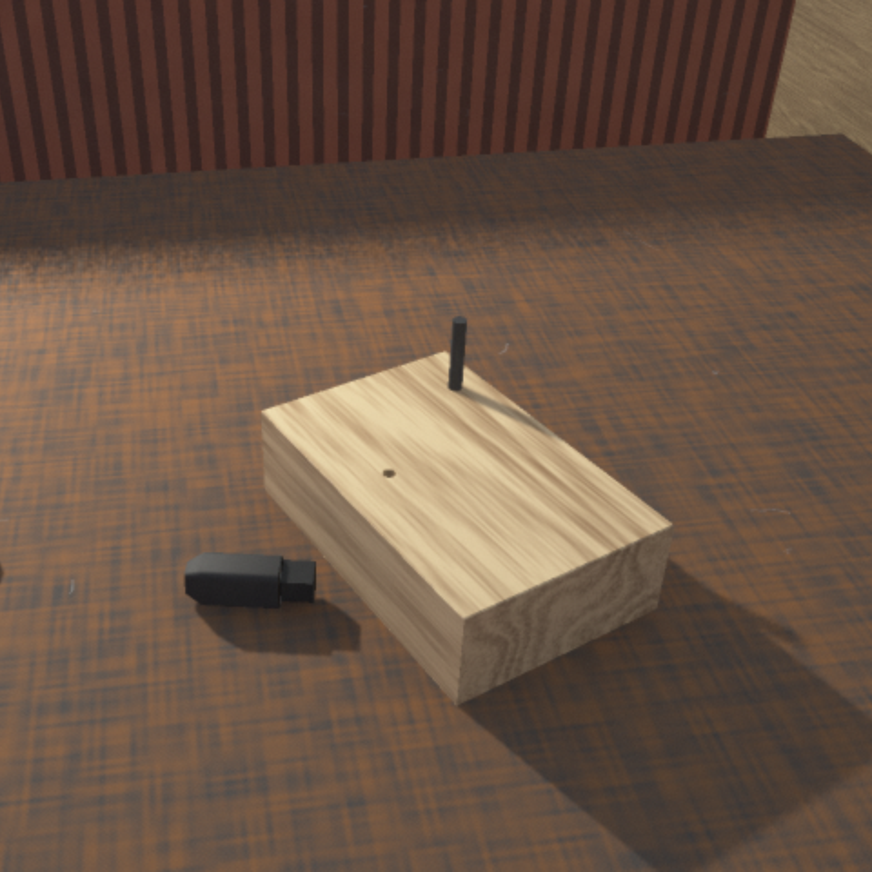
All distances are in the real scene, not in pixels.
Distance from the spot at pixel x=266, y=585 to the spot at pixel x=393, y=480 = 2 inches
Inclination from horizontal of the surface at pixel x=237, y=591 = 90°
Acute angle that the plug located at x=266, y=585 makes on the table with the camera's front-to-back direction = 88°
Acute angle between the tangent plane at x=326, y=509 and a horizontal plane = 90°
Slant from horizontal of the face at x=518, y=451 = 0°
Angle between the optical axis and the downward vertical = 55°
